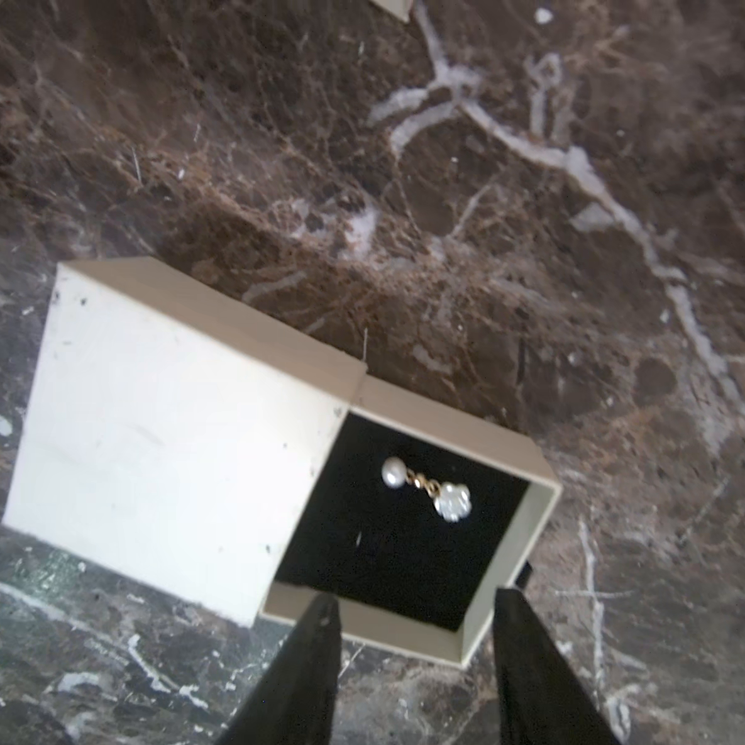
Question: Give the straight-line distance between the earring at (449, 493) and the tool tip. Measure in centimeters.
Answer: about 4.8 cm

